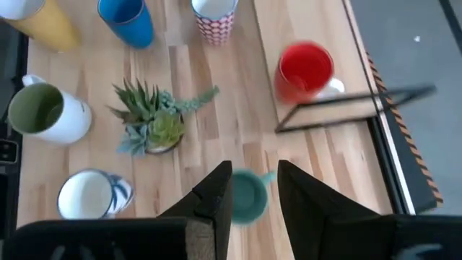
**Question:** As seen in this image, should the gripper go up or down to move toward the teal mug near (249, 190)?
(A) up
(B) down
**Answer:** (B) down

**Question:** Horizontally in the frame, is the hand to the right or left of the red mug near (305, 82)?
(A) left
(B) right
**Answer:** (A) left

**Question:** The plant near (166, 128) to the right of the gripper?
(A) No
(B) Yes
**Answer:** (A) No

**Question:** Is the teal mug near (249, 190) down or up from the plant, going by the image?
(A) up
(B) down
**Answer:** (B) down

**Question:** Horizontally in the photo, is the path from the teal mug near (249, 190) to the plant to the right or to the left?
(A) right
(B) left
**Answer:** (B) left

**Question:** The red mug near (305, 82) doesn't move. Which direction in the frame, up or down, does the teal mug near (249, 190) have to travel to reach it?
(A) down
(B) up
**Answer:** (B) up

